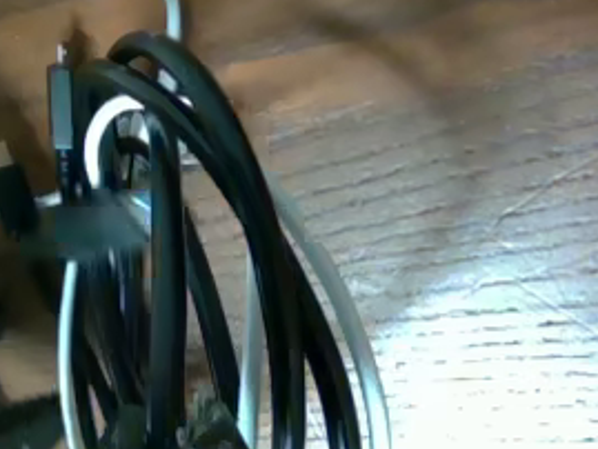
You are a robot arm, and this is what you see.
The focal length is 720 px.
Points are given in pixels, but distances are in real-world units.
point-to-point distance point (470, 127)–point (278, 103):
1.6 in.
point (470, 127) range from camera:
6.1 in.
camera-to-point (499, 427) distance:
6.8 in.
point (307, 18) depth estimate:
6.3 in.
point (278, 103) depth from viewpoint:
6.6 in.
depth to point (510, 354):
6.6 in.
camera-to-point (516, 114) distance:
6.0 in.
